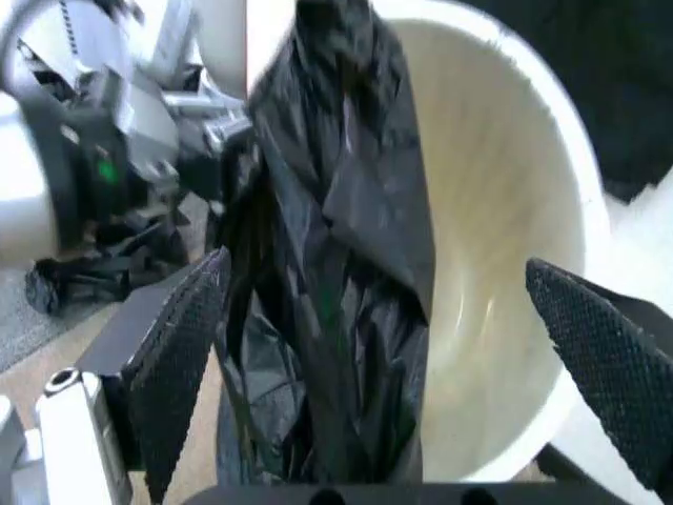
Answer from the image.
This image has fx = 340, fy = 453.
depth reading for point 257,45 - 74.5 centimetres.
point 60,291 depth from viewpoint - 68.5 centimetres.
point 652,141 z-depth - 37.8 centimetres.
point 120,260 observed depth - 71.8 centimetres.
larger camera distance point 135,250 or point 555,33 - Point 135,250.
camera-to-point 610,54 distance - 37.3 centimetres.
